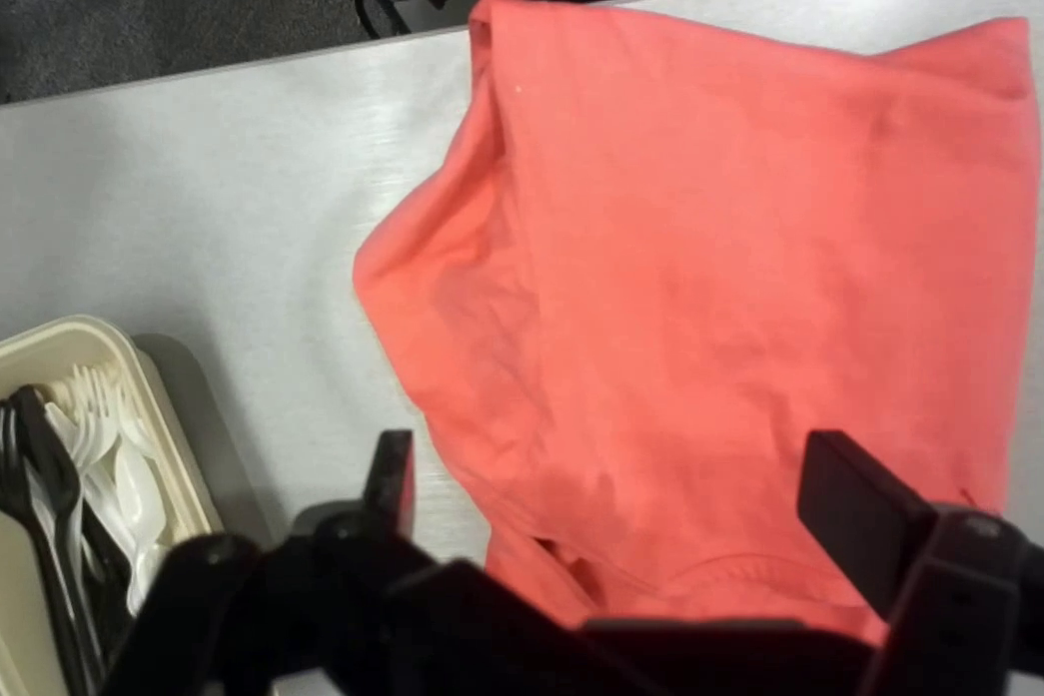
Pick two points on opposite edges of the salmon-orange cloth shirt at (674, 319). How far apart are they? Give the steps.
Real size: about 25.7 cm
Opposite edges: (364, 309), (1026, 332)
Size in the image = sqrt((1026 - 364)^2 + (332 - 309)^2) = 662 px
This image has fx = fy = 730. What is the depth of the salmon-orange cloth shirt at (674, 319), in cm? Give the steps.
Distance = focal length * real size / size in the image = 730 * 25.7 / 662 = 28.3 cm
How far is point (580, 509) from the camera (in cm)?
30.0
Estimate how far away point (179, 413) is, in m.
0.379
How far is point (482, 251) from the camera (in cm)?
29.8
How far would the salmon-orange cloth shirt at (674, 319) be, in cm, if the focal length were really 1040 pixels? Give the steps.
Distance = focal length * real size / size in the image = 1040 * 25.7 / 662 = 40.4 cm
